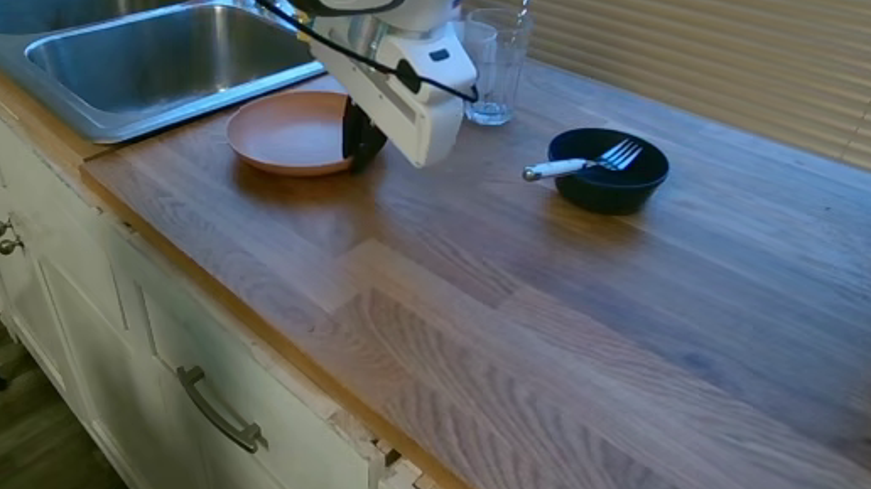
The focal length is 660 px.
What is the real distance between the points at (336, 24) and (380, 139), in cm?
12.2
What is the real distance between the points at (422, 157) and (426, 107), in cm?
5.3
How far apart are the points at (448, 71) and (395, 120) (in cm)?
7.9
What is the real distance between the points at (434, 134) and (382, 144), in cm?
11.3
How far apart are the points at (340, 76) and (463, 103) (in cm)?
14.5
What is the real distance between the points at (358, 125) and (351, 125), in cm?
0.9
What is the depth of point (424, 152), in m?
0.601
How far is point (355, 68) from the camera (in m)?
0.652
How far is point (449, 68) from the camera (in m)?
0.575
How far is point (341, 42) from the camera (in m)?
0.662
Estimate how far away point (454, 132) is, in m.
0.602
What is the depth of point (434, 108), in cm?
57.8
